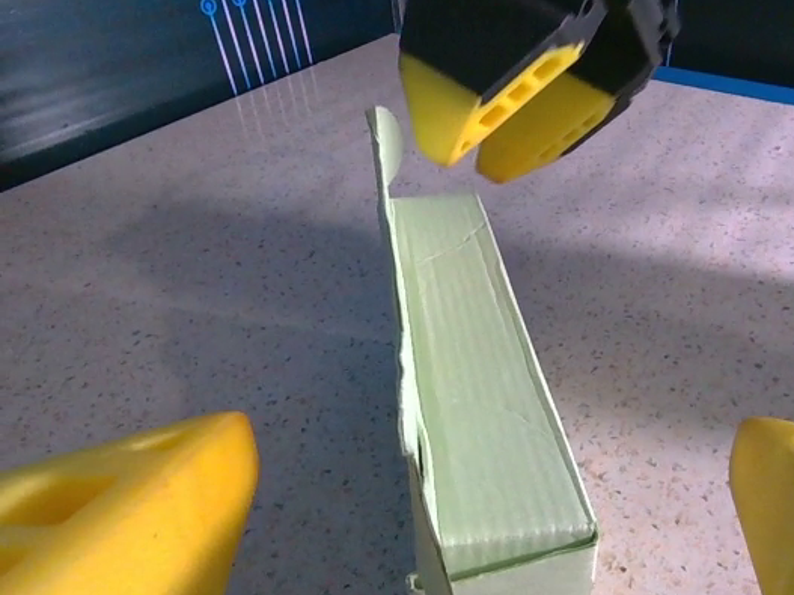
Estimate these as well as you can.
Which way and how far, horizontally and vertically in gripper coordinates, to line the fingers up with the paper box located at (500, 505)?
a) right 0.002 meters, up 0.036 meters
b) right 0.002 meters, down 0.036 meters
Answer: b)
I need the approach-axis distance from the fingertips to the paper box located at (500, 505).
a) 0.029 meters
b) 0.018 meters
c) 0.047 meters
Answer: b)
